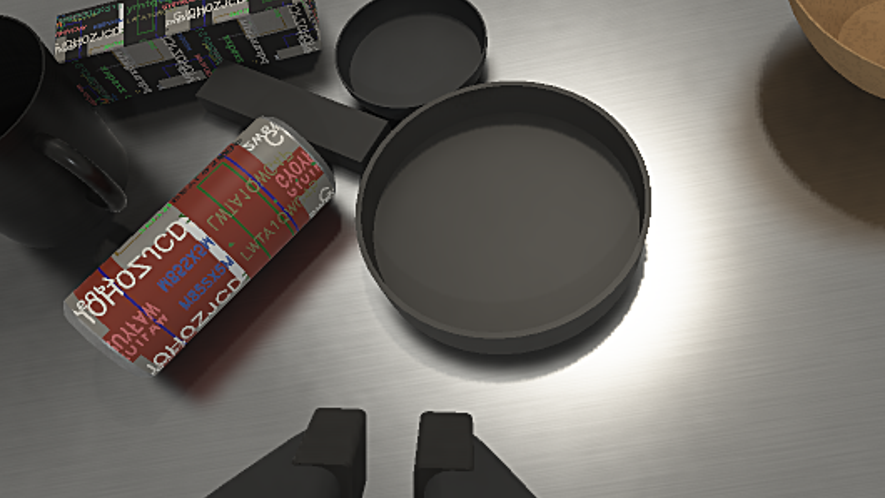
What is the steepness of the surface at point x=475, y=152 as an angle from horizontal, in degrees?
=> 0
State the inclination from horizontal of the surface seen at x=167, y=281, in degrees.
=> 38
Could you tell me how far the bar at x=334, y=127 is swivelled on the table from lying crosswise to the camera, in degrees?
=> 30
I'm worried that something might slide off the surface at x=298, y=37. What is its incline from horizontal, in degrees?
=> 90
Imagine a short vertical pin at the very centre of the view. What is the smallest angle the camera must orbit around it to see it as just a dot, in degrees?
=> 29
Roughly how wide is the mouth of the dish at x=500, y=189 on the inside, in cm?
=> 13.6
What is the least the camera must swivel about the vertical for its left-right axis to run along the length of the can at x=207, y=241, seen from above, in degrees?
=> 48
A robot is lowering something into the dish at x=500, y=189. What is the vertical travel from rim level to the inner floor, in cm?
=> 2.1
